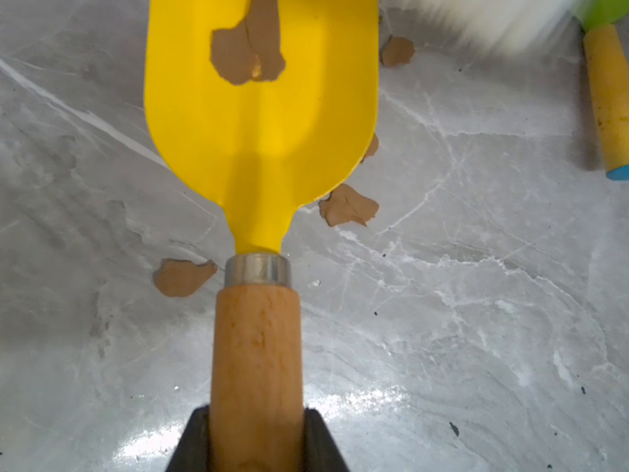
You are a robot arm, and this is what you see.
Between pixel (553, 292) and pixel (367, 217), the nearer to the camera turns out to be pixel (367, 217).
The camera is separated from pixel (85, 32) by 17.9 centimeters.
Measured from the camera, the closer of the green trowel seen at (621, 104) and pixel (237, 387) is pixel (237, 387).
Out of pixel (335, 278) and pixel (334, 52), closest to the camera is pixel (334, 52).
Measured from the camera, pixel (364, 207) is 23.1 centimeters away.
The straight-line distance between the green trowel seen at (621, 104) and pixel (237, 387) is 30.4 centimeters.
